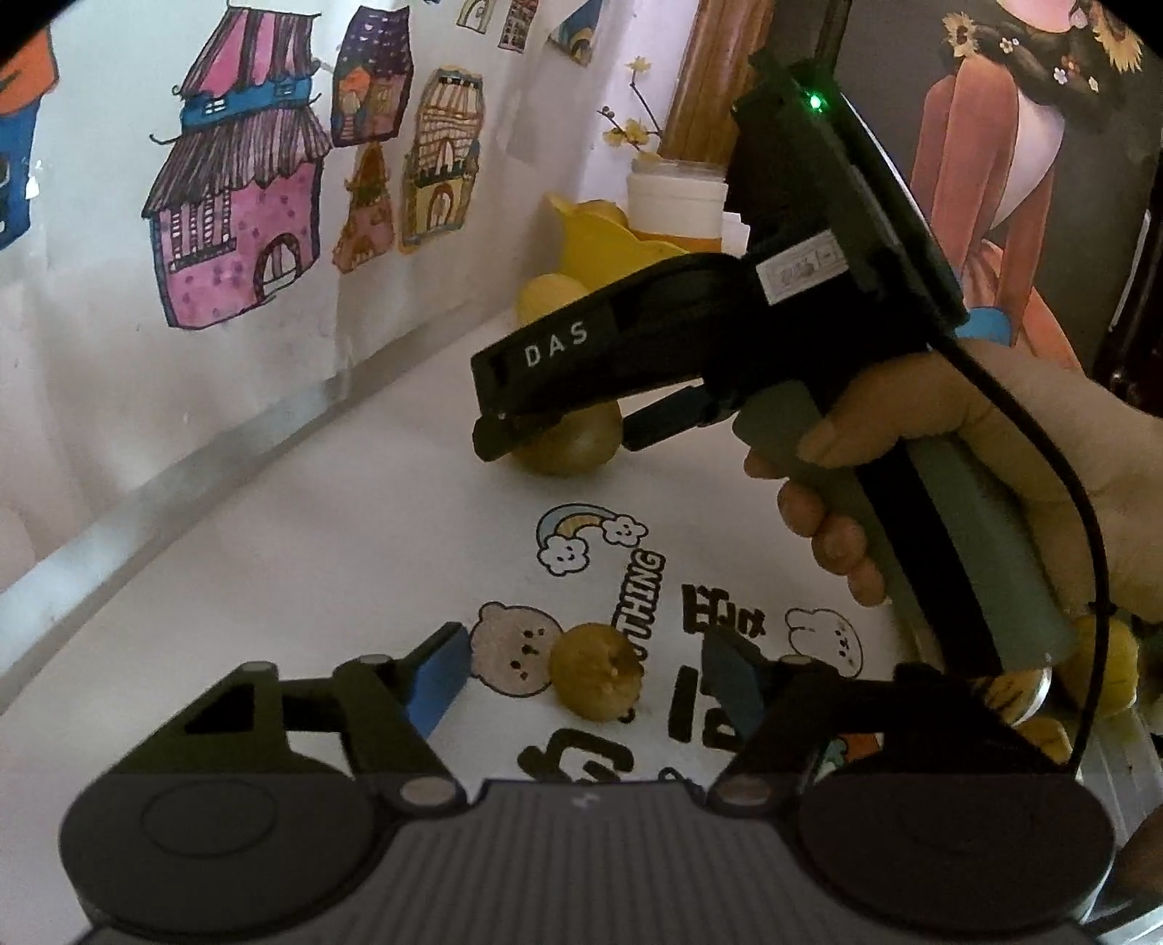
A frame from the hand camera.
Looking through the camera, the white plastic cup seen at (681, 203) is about 36.8 cm away.
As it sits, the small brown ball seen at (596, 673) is 2.6 cm tall.
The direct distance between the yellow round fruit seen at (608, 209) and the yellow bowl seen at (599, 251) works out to 6.6 cm.
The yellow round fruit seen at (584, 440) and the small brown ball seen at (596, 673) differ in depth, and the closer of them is the small brown ball.
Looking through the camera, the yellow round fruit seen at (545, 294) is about 36.5 cm away.
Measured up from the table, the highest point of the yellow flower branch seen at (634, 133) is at 26.2 cm.
